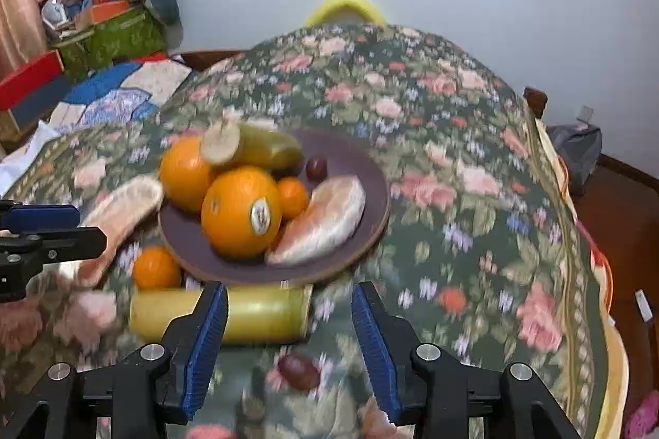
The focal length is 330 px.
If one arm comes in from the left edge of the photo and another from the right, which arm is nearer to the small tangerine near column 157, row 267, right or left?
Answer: left
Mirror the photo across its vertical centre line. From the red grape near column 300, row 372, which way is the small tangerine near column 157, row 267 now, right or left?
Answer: right
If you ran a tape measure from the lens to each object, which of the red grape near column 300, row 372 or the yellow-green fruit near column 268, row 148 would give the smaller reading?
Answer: the red grape
